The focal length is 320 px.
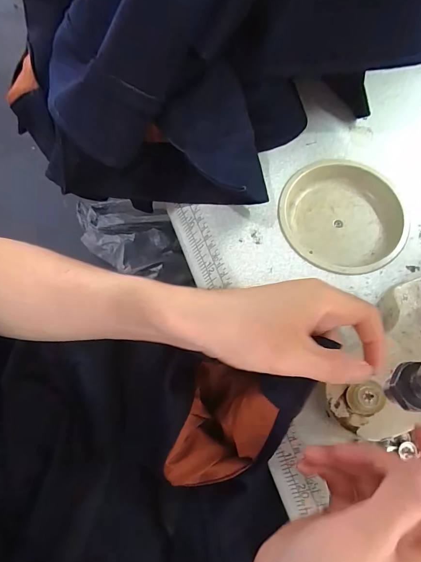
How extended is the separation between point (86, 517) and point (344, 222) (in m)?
0.389

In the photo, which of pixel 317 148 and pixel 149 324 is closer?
pixel 149 324

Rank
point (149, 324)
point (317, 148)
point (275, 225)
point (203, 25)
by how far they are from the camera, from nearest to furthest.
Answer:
point (149, 324) < point (203, 25) < point (275, 225) < point (317, 148)

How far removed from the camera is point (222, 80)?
0.277m

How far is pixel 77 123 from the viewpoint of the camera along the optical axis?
275 millimetres

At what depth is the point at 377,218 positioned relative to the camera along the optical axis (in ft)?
1.071

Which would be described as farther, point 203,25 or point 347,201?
point 347,201

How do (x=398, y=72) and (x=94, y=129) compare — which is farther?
(x=398, y=72)

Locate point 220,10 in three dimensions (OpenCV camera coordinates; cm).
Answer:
(1.0, -17.1, 24.5)

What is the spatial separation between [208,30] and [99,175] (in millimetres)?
136

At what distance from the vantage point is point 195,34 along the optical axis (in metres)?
0.245

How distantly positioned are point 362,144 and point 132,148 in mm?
233

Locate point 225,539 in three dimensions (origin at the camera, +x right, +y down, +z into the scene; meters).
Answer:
(0.015, 0.256, 0.280)

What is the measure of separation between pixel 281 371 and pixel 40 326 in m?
0.186

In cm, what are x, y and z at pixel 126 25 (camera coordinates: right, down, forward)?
(-4.9, -15.2, 23.3)

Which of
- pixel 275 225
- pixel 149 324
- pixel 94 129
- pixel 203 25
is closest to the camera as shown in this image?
pixel 149 324

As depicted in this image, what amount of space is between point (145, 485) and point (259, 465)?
0.171 meters

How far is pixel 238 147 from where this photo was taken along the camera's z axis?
28.8cm

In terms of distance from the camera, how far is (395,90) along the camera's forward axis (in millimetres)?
358

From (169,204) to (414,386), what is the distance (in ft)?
0.886

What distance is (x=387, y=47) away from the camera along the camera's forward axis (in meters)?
0.263

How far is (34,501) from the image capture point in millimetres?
293

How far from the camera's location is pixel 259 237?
302mm
